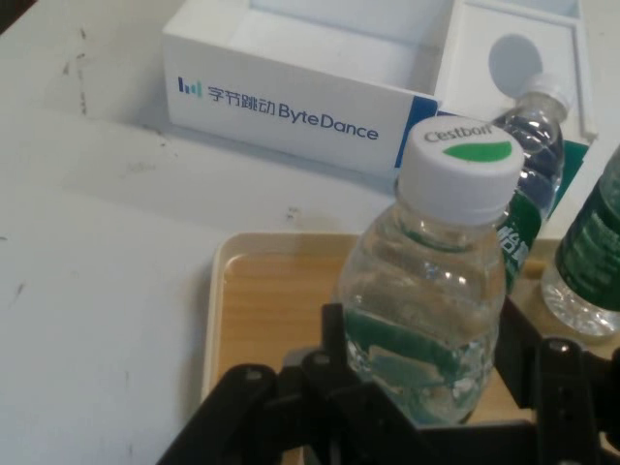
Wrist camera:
(1) distance the spot at column 405, row 382 and the spot at column 469, row 167
[mm]
Solution: 68 mm
(2) Between the spot at column 469, row 167 and the spot at column 569, row 441, which is at greater depth?
Solution: the spot at column 469, row 167
(3) What's the camera's distance to the spot at column 247, row 282? [mm]
Solution: 367 mm
